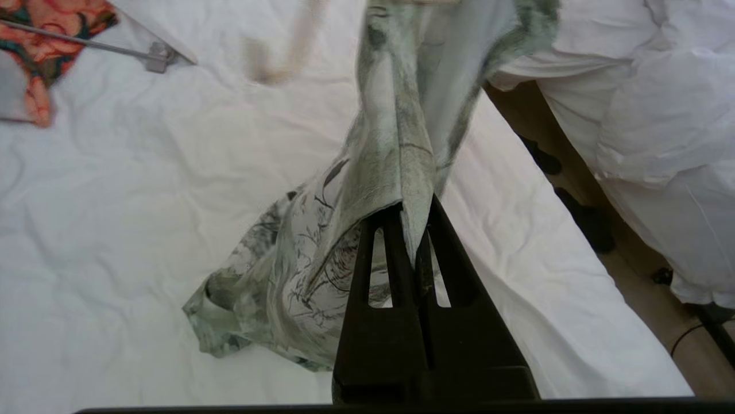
**Say the depth of the point at (90, 280). Give it in cm.**
45.8 cm

**depth from camera for the point at (233, 338)
Give it in cm.**
43.1 cm

**I'd like the distance from the camera to the point at (648, 314). Give it in cm.**
121.1 cm

**Tell me the distance between the camera and the point at (199, 242). Give it in cm.**
50.0 cm

